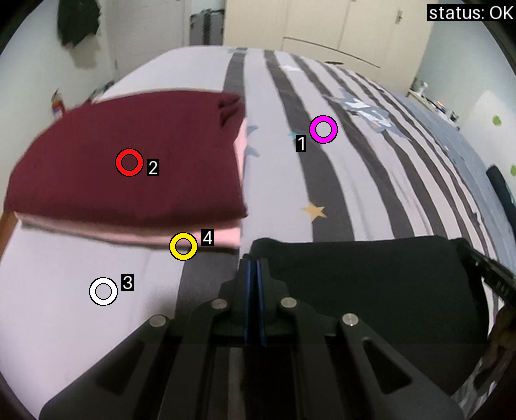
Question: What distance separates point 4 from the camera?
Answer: That's 14.0 cm.

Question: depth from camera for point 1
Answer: About 26.9 cm from the camera.

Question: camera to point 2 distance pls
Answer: The camera is 12.7 cm from point 2.

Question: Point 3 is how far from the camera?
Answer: 11.4 cm, roughly.

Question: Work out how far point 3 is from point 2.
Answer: My estimate is 10.3 cm.

